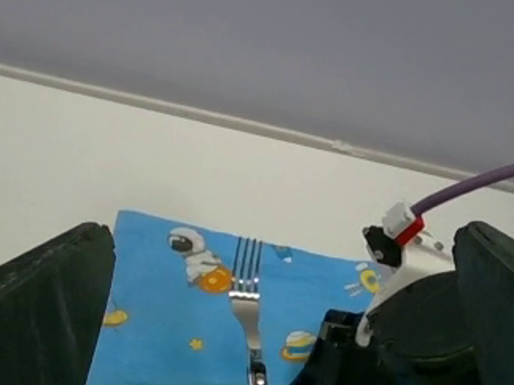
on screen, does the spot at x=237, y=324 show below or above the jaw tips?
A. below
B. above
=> A. below
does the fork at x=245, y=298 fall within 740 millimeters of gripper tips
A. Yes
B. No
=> A. Yes
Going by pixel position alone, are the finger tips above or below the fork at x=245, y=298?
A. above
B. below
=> A. above
